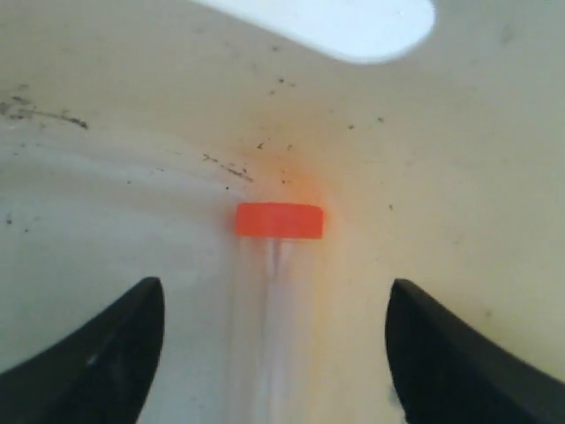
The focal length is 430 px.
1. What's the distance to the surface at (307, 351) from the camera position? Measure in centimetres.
17.3 centimeters
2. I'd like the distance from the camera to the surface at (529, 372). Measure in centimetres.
7.6 centimeters
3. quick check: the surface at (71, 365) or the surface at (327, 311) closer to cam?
The surface at (71, 365)
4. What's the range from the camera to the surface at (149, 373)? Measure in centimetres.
10.5 centimeters
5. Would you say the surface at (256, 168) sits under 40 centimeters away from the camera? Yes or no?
Yes
